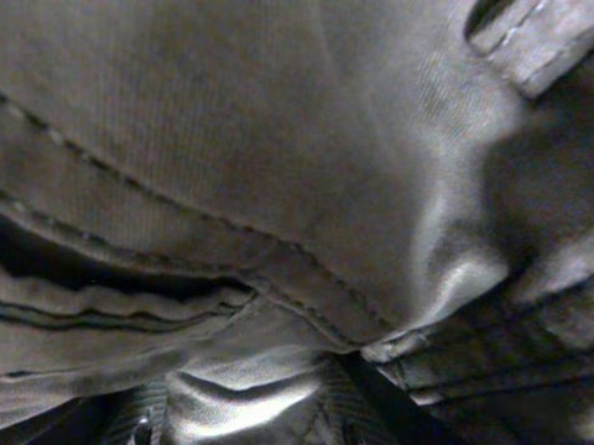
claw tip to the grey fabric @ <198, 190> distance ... 5.0cm.
